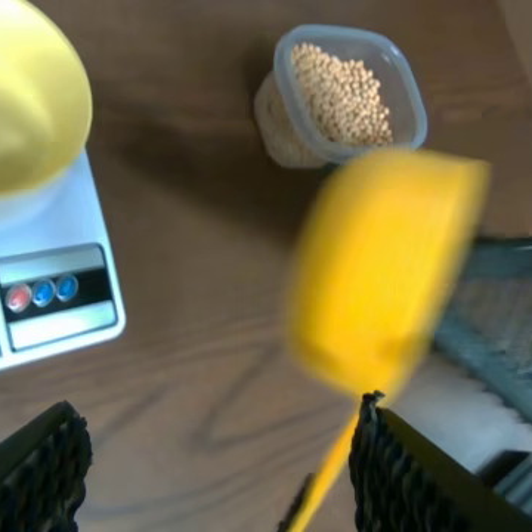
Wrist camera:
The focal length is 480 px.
How far above or below the gripper's pointing line does the yellow scoop at <390, 223> sit in the in-hand camera? Use m. Return JSON. Count down as positive. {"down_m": -0.034}
Identify whether the yellow scoop at <390, 223> is left or right of the gripper in the image. Return JSON. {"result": "right"}
Give the along-axis distance from the fingertip plane to the yellow scoop at <390, 223>. Use m. Return JSON. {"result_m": 0.030}
